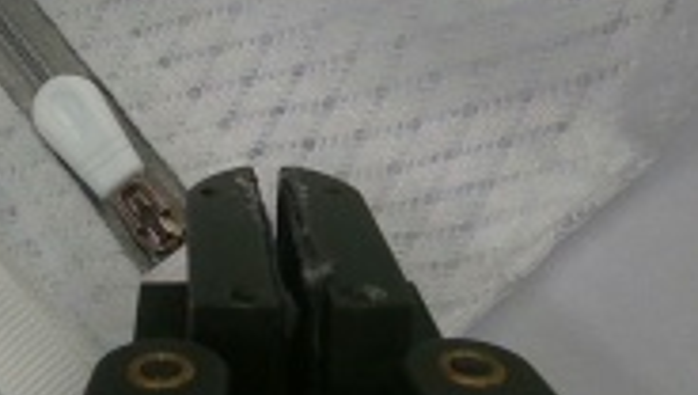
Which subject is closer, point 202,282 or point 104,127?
point 202,282

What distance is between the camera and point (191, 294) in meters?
0.073

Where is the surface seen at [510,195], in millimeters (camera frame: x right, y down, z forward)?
(22, 0, 118)

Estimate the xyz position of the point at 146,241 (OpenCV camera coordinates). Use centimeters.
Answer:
(-2.8, 0.6, 11.0)

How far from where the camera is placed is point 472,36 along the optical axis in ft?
0.417

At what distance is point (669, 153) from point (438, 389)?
2.79 inches

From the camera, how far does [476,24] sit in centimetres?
12.7

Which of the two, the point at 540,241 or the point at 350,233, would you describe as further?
the point at 540,241

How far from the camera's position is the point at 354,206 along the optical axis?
0.299 ft

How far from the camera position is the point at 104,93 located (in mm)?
129

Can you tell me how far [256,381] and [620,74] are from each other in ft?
0.249

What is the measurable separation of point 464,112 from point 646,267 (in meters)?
0.032

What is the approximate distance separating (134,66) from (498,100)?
5.7 centimetres

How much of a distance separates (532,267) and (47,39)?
0.278ft

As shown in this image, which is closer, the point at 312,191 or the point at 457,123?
the point at 312,191

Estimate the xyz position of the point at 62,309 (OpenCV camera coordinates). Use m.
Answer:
(-0.038, 0.015, 0.106)

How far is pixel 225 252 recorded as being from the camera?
8.1 cm

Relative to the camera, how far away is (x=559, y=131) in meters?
0.122

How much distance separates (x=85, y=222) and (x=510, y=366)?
72 mm

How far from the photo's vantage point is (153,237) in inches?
4.30

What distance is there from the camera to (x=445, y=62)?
127 millimetres
